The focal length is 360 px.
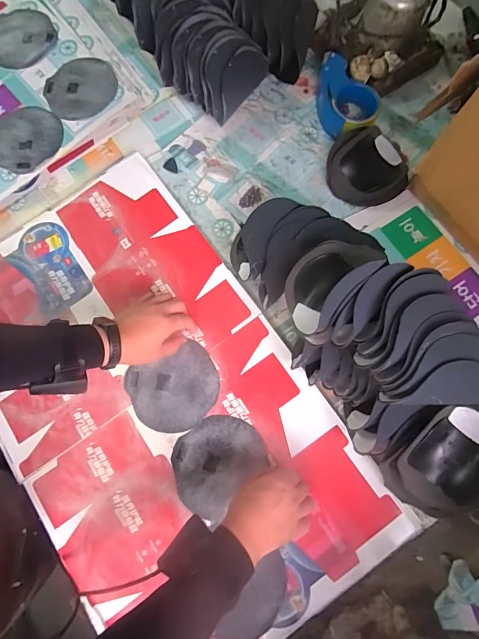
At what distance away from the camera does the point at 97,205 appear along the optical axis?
676 millimetres

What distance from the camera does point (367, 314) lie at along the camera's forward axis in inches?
18.20

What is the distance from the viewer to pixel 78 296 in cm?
64.1

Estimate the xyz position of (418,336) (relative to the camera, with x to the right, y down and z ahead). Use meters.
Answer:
(0.204, 0.019, 0.420)

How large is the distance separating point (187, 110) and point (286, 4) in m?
0.254

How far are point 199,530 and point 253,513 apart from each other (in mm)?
68

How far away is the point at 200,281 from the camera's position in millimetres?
633

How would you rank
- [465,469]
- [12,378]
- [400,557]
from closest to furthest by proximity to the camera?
[12,378] < [465,469] < [400,557]

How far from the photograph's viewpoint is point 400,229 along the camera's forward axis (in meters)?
0.667

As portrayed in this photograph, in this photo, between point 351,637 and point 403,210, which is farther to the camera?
point 403,210

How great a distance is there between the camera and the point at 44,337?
423 millimetres

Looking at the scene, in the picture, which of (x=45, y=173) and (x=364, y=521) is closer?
(x=364, y=521)

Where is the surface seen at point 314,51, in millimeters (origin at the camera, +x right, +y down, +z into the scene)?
(162, -578, 775)

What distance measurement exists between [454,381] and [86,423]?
1.748ft

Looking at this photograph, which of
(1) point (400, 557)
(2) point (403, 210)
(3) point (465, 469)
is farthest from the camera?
(2) point (403, 210)

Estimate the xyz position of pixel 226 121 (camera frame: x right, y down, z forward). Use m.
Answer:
(-0.026, -0.394, 0.718)

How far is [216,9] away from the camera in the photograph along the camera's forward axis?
26.26 inches

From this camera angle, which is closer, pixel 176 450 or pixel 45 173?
pixel 176 450

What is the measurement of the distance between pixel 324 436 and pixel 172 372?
266 mm

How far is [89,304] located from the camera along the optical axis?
2.097 ft

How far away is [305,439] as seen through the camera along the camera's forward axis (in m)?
0.586

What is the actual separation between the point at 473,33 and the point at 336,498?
971mm

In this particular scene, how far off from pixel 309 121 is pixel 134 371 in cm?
59.1
